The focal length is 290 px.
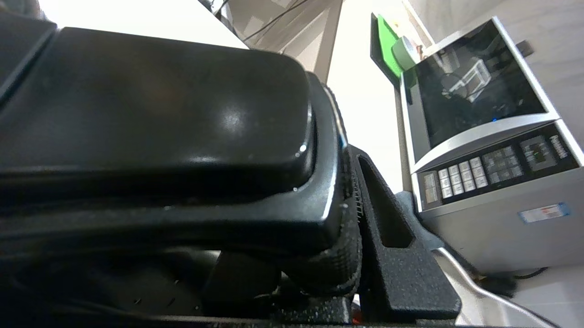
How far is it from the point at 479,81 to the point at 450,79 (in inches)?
2.94

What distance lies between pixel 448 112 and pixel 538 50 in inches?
23.68

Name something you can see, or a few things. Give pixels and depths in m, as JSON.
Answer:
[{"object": "handle", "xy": [485, 132], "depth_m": 0.527}]

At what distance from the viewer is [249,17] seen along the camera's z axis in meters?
1.365

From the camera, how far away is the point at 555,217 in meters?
0.502

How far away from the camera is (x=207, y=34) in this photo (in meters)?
0.422

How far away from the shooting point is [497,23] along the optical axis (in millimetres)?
653

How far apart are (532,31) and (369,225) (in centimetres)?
129.3

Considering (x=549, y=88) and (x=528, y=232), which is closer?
(x=528, y=232)

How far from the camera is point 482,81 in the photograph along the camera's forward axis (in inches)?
24.13

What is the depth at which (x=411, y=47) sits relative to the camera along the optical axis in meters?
0.877

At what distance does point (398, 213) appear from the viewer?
0.280ft

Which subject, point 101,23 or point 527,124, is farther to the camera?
point 527,124

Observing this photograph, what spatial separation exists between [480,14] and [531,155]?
3.333ft

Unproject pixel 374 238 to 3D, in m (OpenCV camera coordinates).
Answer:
(0.021, 0.019, 0.077)

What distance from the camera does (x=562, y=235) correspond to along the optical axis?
53.5 centimetres

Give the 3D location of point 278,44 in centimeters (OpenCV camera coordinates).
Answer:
(-6.6, -55.0, 135.0)

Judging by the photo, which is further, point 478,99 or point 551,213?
point 478,99
